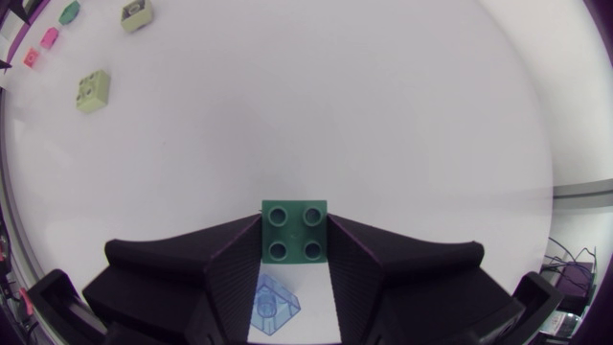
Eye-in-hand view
(1) How far into the scene is the blue brick seen at (275, 306), counting from the camera?
Solution: 0.118 m.
(2) How far into the scene is the point at (451, 110), counting from the camera?
Solution: 0.182 m.
(3) How far into the scene is the dark green brick seen at (294, 233), counting from the camera?
Solution: 0.098 m.
